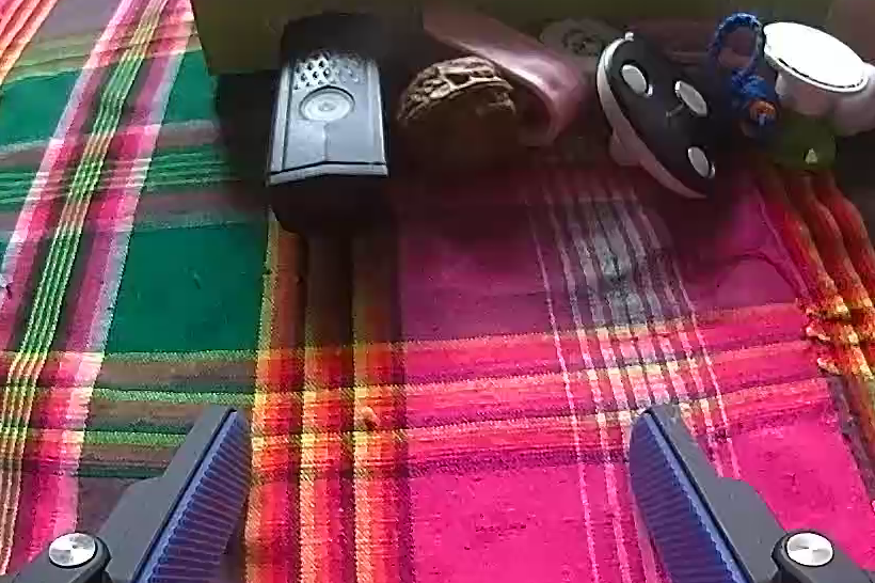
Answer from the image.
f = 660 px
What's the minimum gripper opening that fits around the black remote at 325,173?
2.6cm

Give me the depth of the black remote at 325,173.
13.6cm

